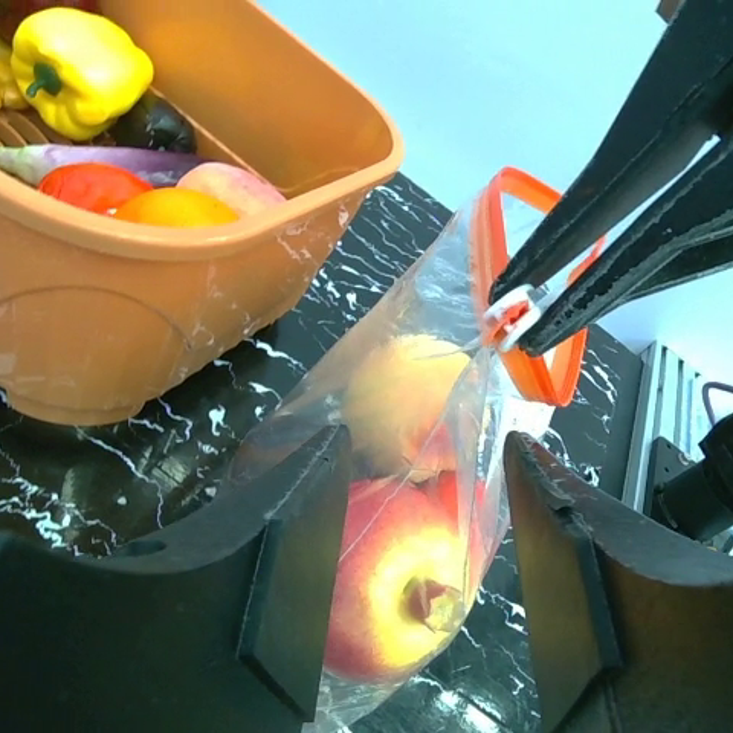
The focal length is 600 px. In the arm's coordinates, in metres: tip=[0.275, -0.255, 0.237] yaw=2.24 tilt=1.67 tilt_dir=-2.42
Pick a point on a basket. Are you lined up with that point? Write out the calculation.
Basket: pixel (86, 312)
Going straight down, the gripper lands at: (207, 712)
Offset right in the image ≈ -0.113 m
Offset up in the image ≈ 0.111 m
Image right, in the arm's axes = (cos(yaw), sin(yaw)) = (cos(2.24), sin(2.24)) = (-0.620, 0.784)
Image up, in the arm's axes = (-sin(yaw), cos(yaw)) = (-0.784, -0.620)
Move = offset right × image right + offset up × image up = -0.113 × (-0.620, 0.784) + 0.111 × (-0.784, -0.620) = (-0.017, -0.157) m
Target = tip + move = (0.275, -0.255) + (-0.017, -0.157) = (0.258, -0.412) m
Length of the move = √((-0.017)² + (-0.157)²) = 0.158 m
Lined up (within 0.02 m)? 0.158 ≥ 0.02, so no
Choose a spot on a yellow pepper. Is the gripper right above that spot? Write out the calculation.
Yellow pepper: pixel (83, 72)
Going straight down, the gripper lands at: (207, 712)
Offset right in the image ≈ -0.204 m
Offset up in the image ≈ 0.329 m
Image right, in the arm's axes = (cos(yaw), sin(yaw)) = (cos(2.24), sin(2.24)) = (-0.620, 0.784)
Image up, in the arm's axes = (-sin(yaw), cos(yaw)) = (-0.784, -0.620)
Move = offset right × image right + offset up × image up = -0.204 × (-0.620, 0.784) + 0.329 × (-0.784, -0.620) = (-0.131, -0.364) m
Target = tip + move = (0.275, -0.255) + (-0.131, -0.364) = (0.144, -0.619) m
Length of the move = √((-0.131)² + (-0.364)²) = 0.387 m
Lined up (within 0.02 m)? 0.387 ≥ 0.02, so no
